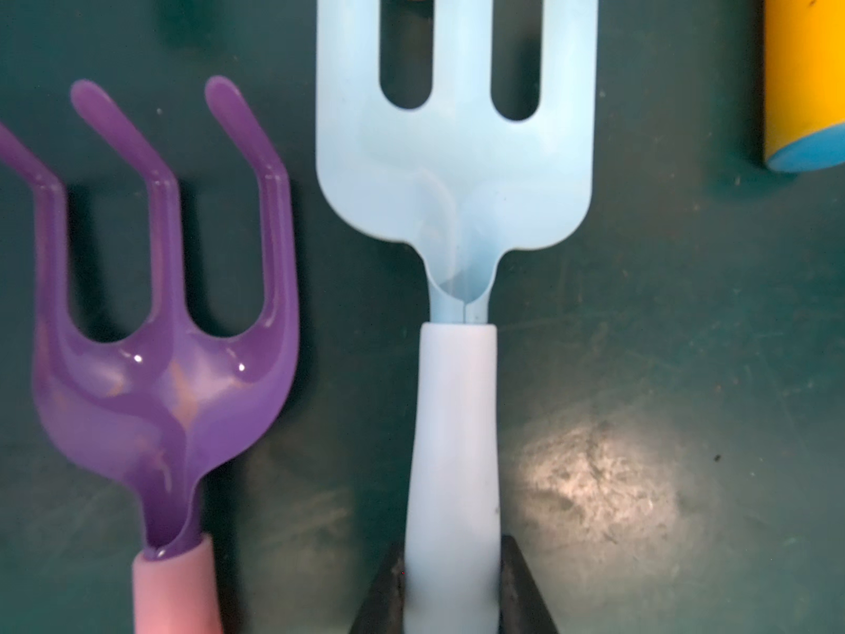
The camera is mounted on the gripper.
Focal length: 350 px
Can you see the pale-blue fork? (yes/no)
yes

